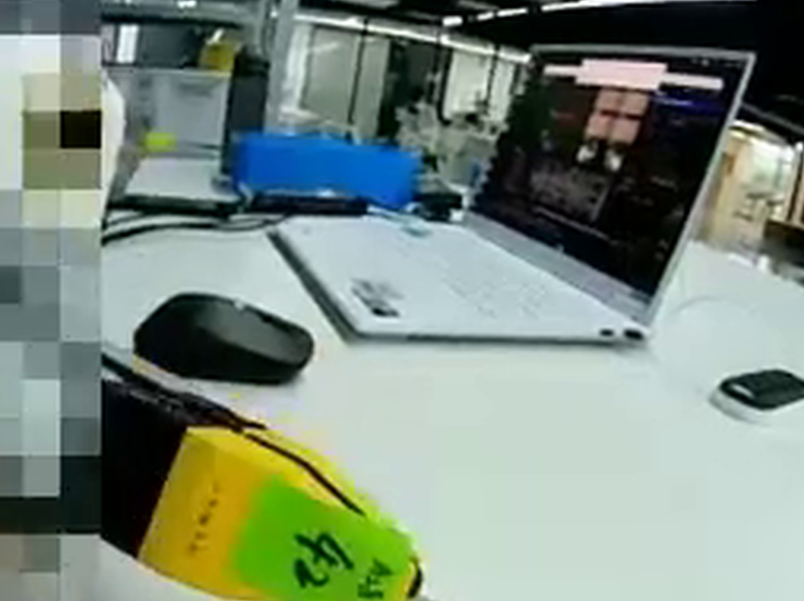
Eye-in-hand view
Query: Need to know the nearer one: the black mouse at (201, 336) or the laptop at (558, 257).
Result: The black mouse
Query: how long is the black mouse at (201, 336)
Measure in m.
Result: About 0.094 m
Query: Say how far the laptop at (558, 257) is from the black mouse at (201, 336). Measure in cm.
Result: About 39.1 cm
